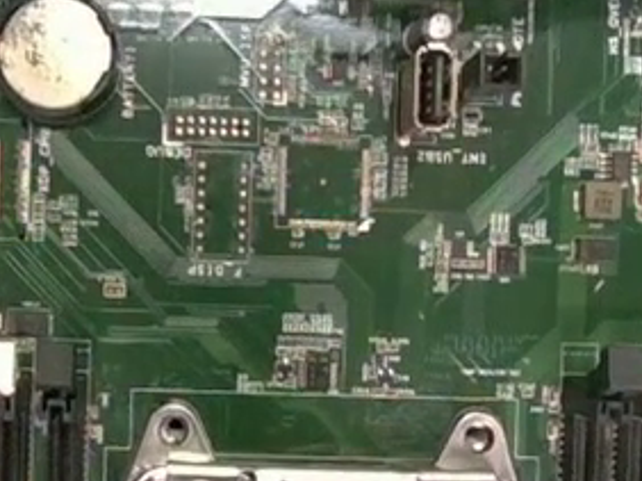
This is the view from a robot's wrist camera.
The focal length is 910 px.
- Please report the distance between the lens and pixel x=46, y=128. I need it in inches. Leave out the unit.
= 6.3
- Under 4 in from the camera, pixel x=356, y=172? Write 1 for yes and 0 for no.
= 0
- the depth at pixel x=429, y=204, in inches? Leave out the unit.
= 6.7
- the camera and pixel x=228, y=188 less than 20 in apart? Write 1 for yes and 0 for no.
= 1
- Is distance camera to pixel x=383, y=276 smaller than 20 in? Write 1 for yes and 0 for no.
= 1
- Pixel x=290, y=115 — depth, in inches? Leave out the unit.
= 6.6
